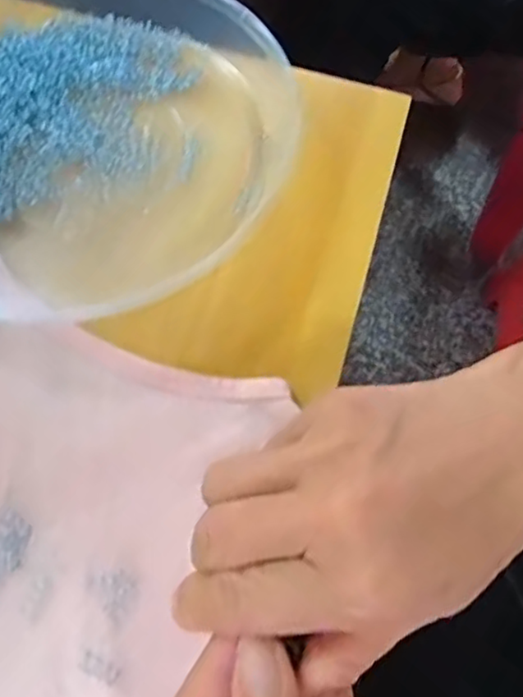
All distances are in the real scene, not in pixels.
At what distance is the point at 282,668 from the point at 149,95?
0.967ft

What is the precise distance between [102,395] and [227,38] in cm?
22.4

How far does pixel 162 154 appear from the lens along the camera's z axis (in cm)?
35.1

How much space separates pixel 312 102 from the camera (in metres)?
0.361

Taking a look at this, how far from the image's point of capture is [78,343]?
323 millimetres

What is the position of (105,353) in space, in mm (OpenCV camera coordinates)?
(-76, 0, 322)

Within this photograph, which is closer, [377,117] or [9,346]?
[9,346]

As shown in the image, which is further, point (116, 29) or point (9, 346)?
point (116, 29)

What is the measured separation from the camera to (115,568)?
29.7cm

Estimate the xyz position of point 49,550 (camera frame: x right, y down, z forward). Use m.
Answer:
(-0.090, 0.081, 0.299)

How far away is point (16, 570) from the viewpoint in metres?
0.297

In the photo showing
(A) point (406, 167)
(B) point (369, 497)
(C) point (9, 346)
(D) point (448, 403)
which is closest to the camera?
(B) point (369, 497)

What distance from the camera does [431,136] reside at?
97.8cm

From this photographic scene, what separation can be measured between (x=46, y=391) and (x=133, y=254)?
7.9 centimetres

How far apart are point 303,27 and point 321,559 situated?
80.5 centimetres

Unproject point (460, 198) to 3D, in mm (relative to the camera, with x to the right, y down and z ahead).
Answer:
(308, -234, 948)

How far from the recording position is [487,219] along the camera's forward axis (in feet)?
2.731

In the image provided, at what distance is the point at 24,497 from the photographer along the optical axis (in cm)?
30.5

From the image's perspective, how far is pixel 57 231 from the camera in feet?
1.106

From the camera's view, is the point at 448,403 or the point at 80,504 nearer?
the point at 448,403

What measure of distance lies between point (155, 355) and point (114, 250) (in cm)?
6.1

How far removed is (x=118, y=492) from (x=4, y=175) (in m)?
0.177

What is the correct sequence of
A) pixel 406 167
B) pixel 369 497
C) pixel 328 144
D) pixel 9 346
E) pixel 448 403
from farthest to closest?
pixel 406 167, pixel 328 144, pixel 9 346, pixel 448 403, pixel 369 497
